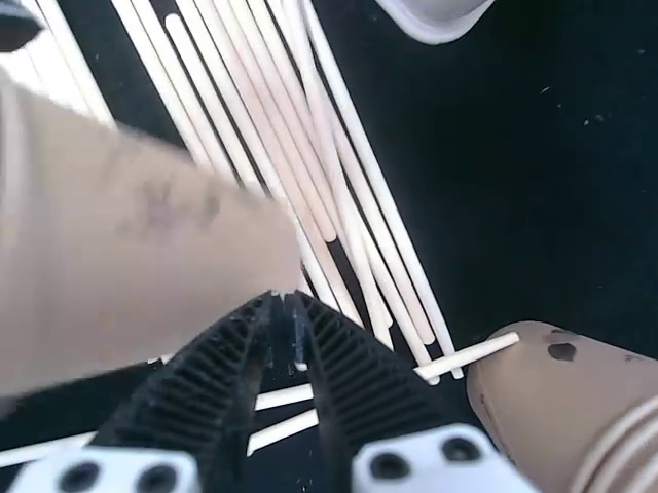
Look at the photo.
Question: What's the distance between the spot at pixel (303, 125) and the spot at pixel (246, 116), in centimetres? Roughly is fine. Return JSON.
Answer: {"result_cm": 2}

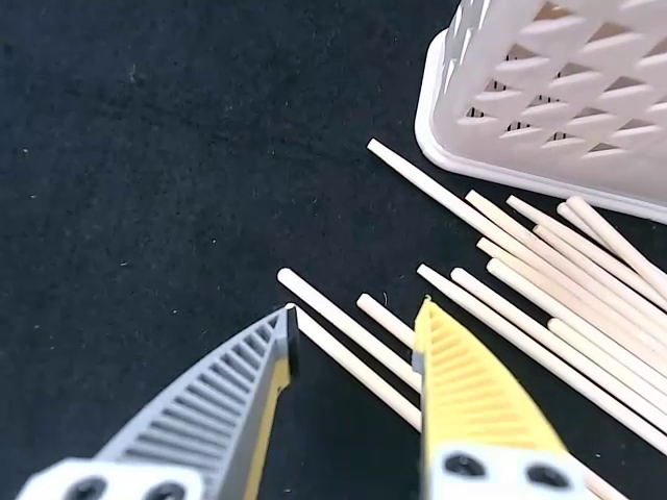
Question: What's the distance between the spot at pixel (52, 196) and the spot at pixel (523, 94), in centimetres? Roughly is fine. Return JSON.
Answer: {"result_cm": 17}

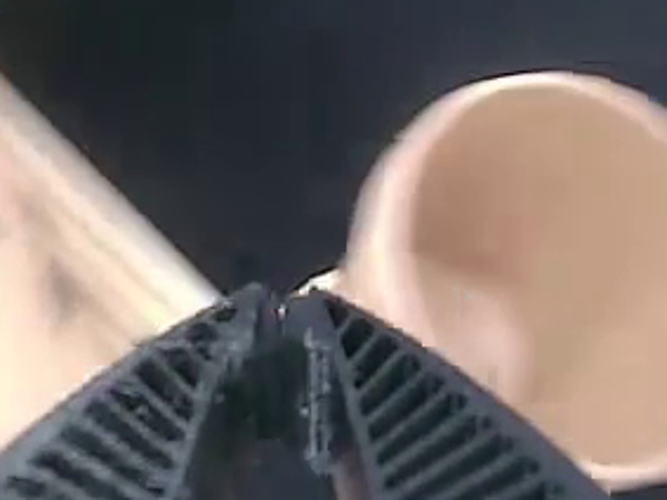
Question: What's the distance between the spot at pixel (133, 104) and the spot at pixel (154, 392), in centimetres? Roughly is fine. Return JSON.
Answer: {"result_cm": 17}

